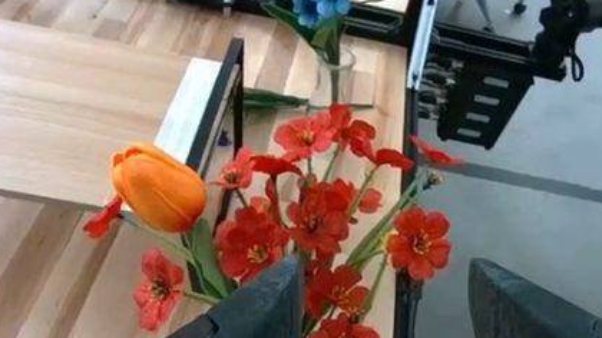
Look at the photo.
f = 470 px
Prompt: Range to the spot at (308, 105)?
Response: 68.2 cm or so.

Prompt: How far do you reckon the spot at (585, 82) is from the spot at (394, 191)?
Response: Close to 206.1 cm.

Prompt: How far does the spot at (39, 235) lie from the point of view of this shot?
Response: 51.6 cm from the camera.

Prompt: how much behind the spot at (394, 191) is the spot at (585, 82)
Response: The spot at (585, 82) sits 156.0 cm further back.

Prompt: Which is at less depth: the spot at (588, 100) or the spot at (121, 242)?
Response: Closer: the spot at (121, 242)

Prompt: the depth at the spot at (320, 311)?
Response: Roughly 24.0 cm.

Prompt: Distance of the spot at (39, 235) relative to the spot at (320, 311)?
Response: Approximately 39.6 cm.

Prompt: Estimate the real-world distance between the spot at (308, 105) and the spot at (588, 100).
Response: They're about 194.4 cm apart.

